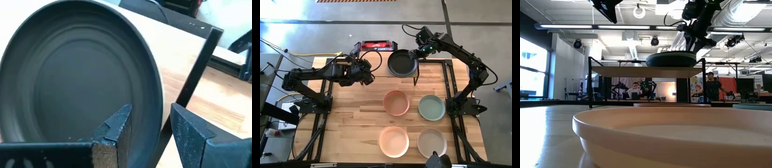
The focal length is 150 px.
> Distance of the black plate located at [74, 75] from the gripper fingertips?
Close to 119 mm.
